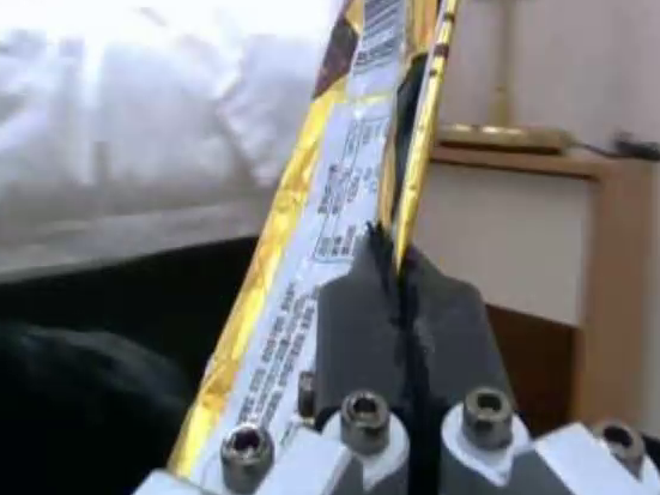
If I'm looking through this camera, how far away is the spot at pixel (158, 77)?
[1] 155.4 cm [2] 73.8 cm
2
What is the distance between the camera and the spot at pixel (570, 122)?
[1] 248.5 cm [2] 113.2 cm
2
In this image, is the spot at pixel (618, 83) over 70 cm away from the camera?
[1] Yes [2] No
1
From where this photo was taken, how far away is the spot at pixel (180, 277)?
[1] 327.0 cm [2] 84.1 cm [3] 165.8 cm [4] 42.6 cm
2
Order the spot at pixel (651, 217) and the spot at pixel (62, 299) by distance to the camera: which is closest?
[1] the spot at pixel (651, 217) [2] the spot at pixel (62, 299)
2
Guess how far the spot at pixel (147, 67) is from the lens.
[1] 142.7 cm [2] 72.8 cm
2
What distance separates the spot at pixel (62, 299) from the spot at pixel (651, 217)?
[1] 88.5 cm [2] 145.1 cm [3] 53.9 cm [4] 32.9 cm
1
